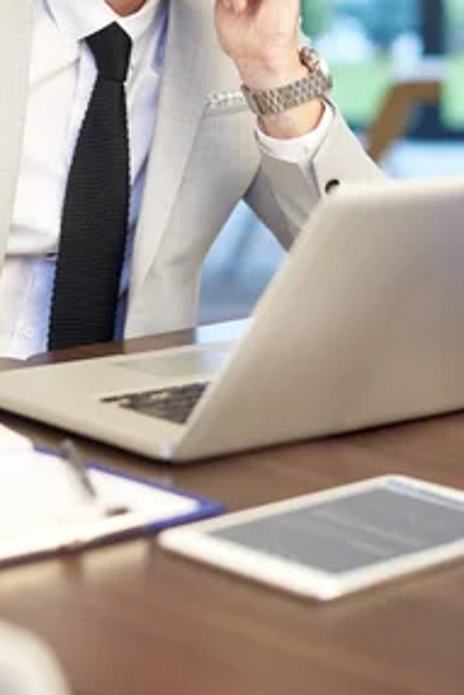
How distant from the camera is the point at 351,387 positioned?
1.34 metres

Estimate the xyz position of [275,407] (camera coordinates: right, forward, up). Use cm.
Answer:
(3, 128, -4)

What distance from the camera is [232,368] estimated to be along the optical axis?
118 centimetres

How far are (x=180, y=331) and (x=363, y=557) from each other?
0.79m

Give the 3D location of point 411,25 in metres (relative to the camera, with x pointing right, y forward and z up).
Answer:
(1.28, 12.41, 2.28)

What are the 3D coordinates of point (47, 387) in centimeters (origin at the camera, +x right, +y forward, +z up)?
(-15, 144, -3)

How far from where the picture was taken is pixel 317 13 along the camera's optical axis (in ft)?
40.9

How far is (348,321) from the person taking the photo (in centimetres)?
124

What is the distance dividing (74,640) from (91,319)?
1.05 m

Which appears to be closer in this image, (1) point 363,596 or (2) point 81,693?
(2) point 81,693

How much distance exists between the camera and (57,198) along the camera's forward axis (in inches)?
77.6

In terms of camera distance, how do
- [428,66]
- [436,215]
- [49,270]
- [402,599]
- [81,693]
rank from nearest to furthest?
[81,693] < [402,599] < [436,215] < [49,270] < [428,66]

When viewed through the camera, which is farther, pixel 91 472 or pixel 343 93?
pixel 343 93

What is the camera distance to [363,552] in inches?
42.2

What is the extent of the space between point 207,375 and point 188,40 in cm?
63

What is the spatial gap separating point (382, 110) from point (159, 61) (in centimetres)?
589

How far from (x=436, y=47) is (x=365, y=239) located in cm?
1153

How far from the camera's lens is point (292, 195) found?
1.95 m

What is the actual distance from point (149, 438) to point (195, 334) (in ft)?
1.77

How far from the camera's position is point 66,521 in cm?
109

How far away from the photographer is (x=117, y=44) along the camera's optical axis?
199cm

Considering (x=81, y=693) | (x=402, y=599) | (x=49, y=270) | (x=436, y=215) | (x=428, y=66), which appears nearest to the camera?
(x=81, y=693)

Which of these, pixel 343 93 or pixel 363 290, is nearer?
pixel 363 290
